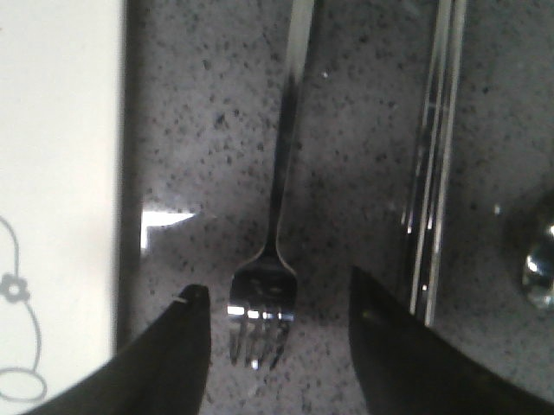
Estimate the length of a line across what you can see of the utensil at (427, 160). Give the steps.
Actual size ≈ 1.3 cm
Opposite edges: (415, 159), (450, 163)
Size in the image = √((450 - 415)² + (163 - 159)²) = 35 px
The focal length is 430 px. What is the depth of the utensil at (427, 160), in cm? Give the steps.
Distance from the camera = focal length × actual size / size in the image = 430 × 1.3 / 35 = 16.0 cm
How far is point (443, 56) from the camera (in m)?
0.15
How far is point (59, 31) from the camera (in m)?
0.15
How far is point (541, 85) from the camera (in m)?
0.15
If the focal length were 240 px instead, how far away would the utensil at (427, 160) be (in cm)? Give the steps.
Distance from the camera = focal length × actual size / size in the image = 240 × 1.3 / 35 = 8.9 cm
